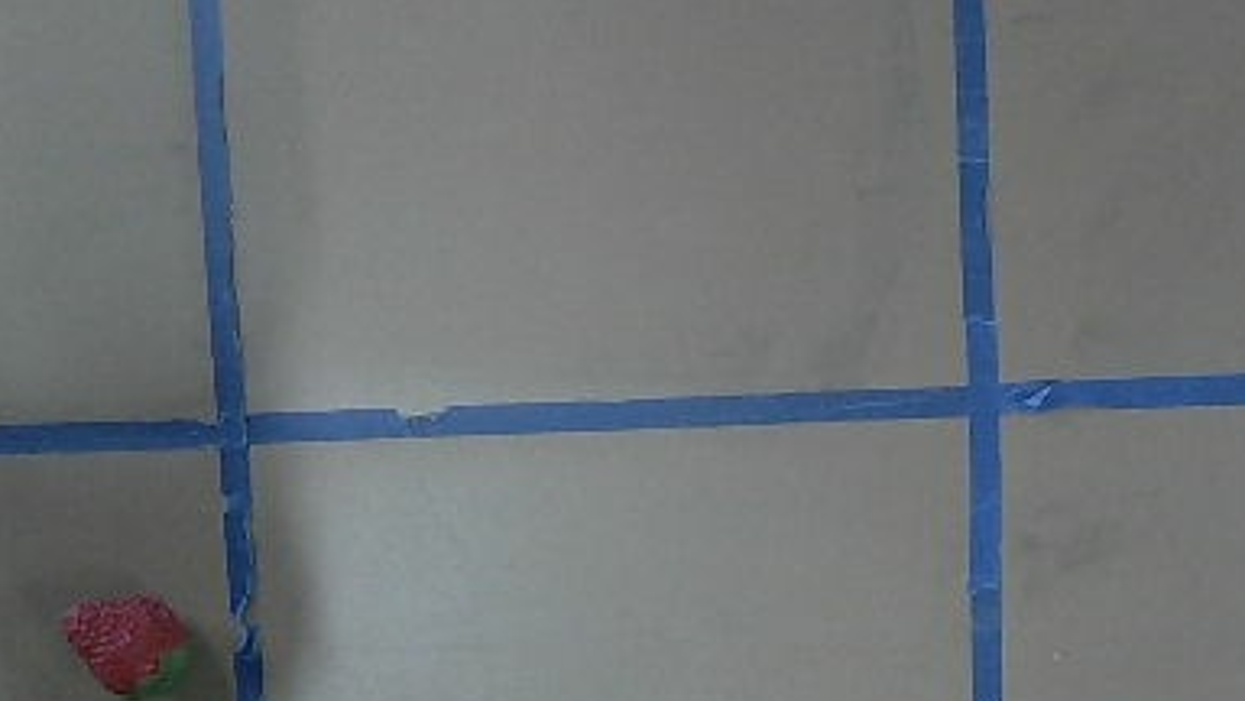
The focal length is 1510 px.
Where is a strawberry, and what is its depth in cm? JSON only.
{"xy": [131, 644], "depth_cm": 46.9}
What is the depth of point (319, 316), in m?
0.48
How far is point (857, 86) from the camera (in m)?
0.47
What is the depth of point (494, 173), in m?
0.48
